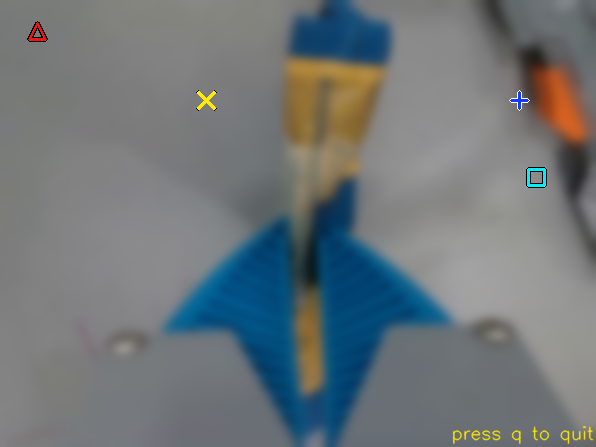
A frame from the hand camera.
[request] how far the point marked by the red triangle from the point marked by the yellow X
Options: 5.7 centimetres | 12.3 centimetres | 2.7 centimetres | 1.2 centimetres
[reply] 5.7 centimetres
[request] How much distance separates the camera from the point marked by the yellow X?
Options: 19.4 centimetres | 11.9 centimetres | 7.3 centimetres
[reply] 19.4 centimetres
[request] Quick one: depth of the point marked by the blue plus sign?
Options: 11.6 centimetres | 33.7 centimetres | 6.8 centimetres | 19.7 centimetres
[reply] 19.7 centimetres
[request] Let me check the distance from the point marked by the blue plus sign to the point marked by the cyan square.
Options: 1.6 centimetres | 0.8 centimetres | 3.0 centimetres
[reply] 3.0 centimetres
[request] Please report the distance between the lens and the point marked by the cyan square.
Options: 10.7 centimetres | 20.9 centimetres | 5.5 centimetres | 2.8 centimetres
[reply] 20.9 centimetres
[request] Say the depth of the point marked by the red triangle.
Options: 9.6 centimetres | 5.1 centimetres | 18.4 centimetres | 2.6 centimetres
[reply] 18.4 centimetres
